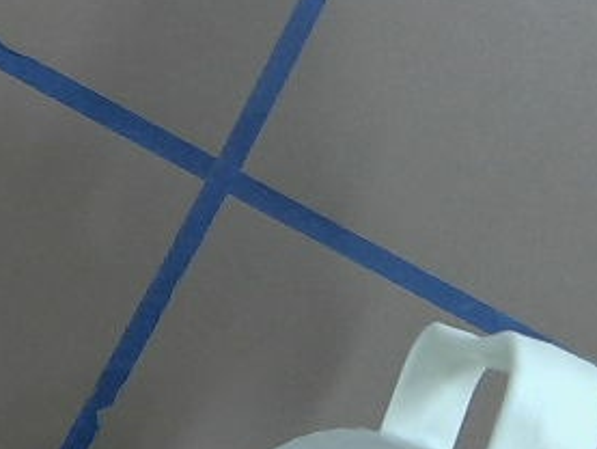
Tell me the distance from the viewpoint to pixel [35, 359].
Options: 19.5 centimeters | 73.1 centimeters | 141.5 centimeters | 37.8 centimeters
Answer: 37.8 centimeters
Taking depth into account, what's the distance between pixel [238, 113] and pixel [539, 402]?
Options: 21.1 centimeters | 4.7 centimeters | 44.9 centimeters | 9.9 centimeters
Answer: 21.1 centimeters
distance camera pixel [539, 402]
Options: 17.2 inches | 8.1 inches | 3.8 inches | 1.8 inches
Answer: 8.1 inches
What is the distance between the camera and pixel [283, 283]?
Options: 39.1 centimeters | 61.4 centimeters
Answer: 39.1 centimeters
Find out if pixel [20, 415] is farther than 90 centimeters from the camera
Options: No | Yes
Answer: No
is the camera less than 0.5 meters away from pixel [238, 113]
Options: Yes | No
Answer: Yes
